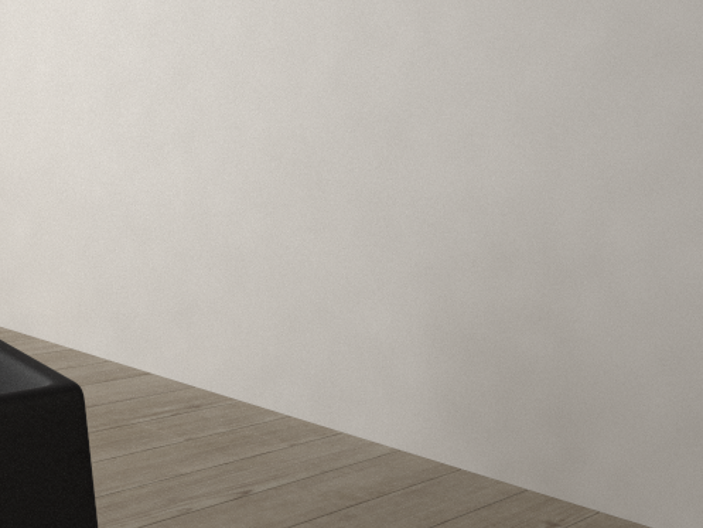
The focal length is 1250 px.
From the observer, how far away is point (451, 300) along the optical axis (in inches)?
131

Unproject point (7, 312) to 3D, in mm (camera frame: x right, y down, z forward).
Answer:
(-1242, 175, 4492)

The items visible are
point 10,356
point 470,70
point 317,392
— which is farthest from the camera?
point 317,392

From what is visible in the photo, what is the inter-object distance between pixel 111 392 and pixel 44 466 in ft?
7.59

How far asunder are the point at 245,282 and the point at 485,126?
0.95 meters

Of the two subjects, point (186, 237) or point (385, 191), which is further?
point (186, 237)

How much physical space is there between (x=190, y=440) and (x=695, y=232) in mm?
1396

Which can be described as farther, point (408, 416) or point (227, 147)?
point (227, 147)

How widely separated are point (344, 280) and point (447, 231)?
374 mm

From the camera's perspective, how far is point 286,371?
3701 mm

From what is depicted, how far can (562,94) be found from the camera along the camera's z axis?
10.2 ft

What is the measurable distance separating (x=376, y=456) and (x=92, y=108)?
1.59 meters

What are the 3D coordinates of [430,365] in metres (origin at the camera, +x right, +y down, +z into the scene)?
(0.21, 0.27, 3.39)

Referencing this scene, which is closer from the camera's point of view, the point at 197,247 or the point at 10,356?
the point at 10,356

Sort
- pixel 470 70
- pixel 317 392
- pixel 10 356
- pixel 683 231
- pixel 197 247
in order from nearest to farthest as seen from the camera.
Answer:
pixel 10 356
pixel 683 231
pixel 470 70
pixel 317 392
pixel 197 247

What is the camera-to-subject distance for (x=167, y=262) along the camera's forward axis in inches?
157

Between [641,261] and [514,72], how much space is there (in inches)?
22.5

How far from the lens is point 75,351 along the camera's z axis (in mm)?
4243

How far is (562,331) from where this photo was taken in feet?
10.3

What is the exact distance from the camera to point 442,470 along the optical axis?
332cm

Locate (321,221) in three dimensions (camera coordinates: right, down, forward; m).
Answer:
(-0.09, -0.12, 3.58)

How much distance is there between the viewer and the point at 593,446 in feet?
10.2

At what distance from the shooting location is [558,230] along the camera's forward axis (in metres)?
3.14
